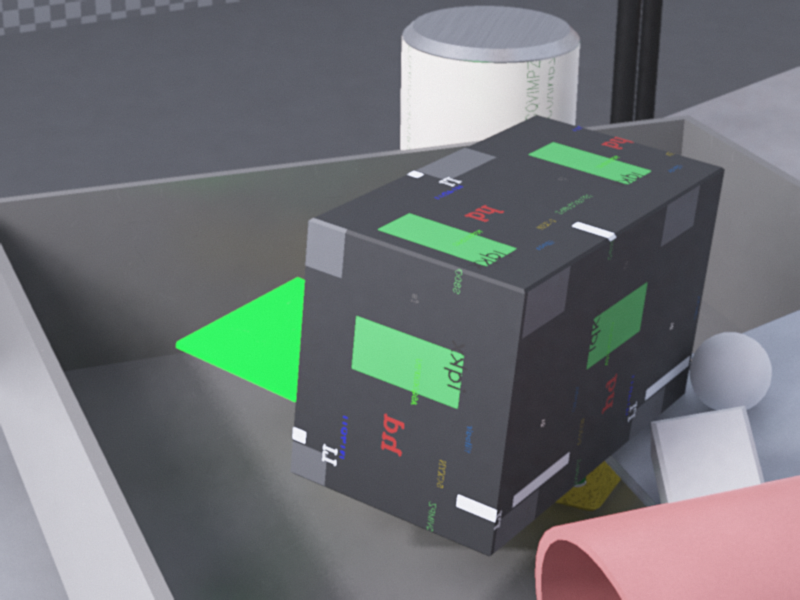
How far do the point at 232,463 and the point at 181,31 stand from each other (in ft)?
9.12

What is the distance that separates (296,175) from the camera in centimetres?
67.5

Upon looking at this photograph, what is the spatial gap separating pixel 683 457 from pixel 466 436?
7.2 centimetres

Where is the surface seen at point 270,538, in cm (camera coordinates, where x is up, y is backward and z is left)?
(-7.7, -56.4, 4.2)

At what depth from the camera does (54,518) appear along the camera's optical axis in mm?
542

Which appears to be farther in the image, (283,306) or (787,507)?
(283,306)

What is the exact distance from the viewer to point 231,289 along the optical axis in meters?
0.68

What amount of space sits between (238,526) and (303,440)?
0.314 ft

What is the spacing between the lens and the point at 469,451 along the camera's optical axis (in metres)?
0.45

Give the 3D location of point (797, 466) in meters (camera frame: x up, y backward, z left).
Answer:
(-0.050, -0.522, -0.119)

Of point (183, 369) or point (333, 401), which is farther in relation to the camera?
point (183, 369)

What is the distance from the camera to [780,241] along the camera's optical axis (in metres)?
0.68

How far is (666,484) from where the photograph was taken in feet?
1.59

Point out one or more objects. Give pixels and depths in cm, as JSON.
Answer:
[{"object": "block", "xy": [704, 454], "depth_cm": 48.8}, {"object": "ball", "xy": [730, 371], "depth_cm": 53.1}]

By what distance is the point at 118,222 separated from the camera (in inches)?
25.79

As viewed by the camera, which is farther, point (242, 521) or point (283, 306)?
point (283, 306)

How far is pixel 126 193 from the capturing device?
65.2cm

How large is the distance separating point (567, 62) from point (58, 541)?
0.983 ft
